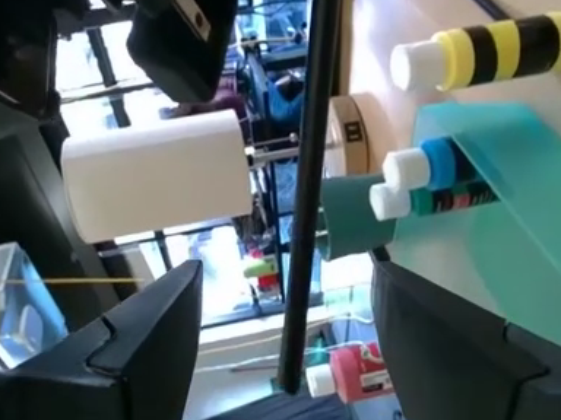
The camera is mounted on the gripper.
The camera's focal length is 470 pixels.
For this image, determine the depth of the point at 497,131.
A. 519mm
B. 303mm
B
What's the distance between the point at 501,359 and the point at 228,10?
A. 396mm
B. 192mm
B
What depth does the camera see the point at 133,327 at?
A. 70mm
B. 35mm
A
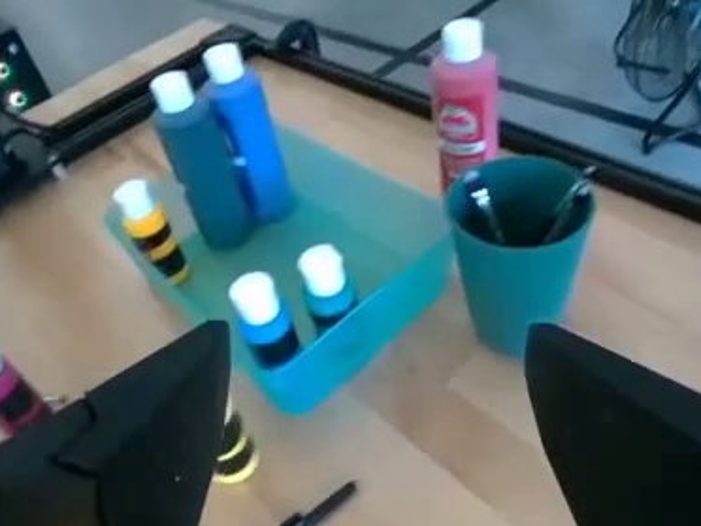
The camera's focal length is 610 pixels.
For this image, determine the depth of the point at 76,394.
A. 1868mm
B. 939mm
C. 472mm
C
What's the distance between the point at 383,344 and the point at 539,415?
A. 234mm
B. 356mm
B
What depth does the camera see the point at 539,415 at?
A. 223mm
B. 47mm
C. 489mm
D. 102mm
D
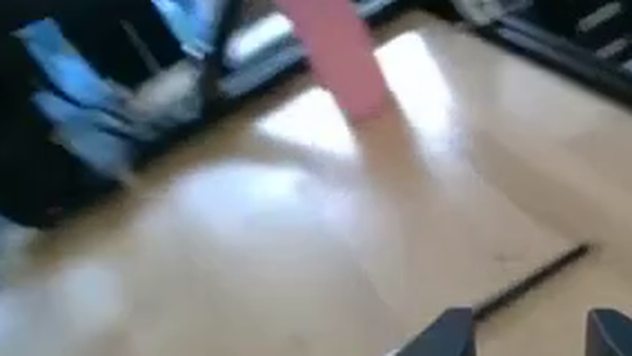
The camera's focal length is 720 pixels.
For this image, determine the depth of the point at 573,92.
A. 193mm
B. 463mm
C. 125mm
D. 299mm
B
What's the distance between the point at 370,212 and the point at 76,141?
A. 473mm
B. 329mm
B
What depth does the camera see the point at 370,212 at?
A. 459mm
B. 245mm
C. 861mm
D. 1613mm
A
